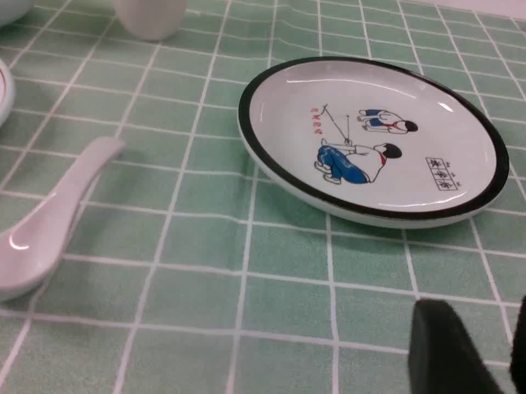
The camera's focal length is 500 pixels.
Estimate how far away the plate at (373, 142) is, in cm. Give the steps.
True span: about 18.8 cm
Edge pixels: (239, 105), (505, 181)
Apparent span = sqrt((505 - 239)^2 + (181 - 105)^2) = 277 px
Distance from the camera = focal length * true span / apparent span = 500 * 18.8 / 277 = 33.9 cm
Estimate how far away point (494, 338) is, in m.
0.266
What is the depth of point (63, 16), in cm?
44.3
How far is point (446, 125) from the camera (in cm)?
39.6
